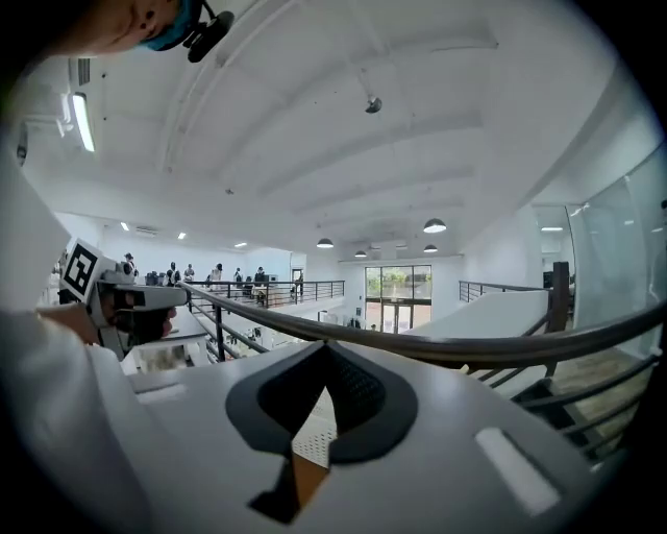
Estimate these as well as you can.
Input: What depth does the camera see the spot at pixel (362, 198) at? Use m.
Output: approx. 4.419 m
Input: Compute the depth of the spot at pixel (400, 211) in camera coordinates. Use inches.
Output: approx. 190.1 in
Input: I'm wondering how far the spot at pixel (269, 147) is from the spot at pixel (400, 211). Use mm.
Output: approx. 4250 mm
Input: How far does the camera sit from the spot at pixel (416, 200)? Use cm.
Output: approx. 418.5 cm
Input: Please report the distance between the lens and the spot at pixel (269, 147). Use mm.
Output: approx. 2619 mm
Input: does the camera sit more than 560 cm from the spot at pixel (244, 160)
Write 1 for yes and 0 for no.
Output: 0
